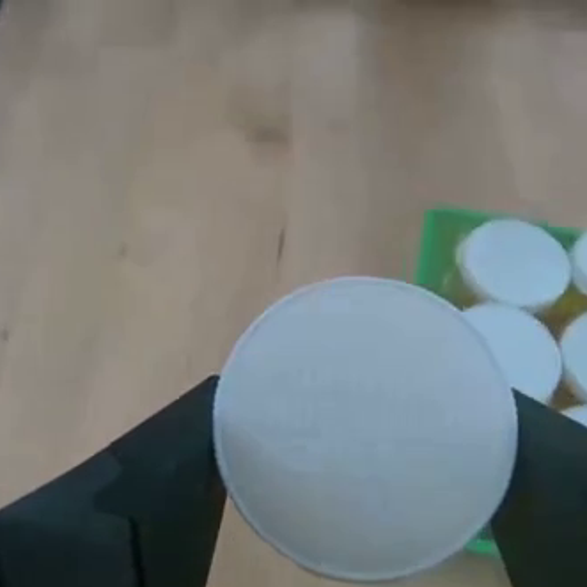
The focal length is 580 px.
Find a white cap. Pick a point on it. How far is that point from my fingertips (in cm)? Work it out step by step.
Where the fingertips would meet: at (346, 415), depth ~ 10.9 cm
White cap: at (366, 414), depth ~ 8.7 cm
Ahead = object depth - fingertip depth = 8.7 - 10.9 = -2.2 cm
Right of the fingertips ~ 0.1 cm
Down from the fingertips ~ -0.4 cm
Distance = sqrt(ahead**2 + right**2 + down**2) = sqrt((-2.2)**2 + 0.1**2 + (-0.4)**2) = 2.2 cm
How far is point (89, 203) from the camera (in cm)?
33.6
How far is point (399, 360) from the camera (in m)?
0.089
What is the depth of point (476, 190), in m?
0.356
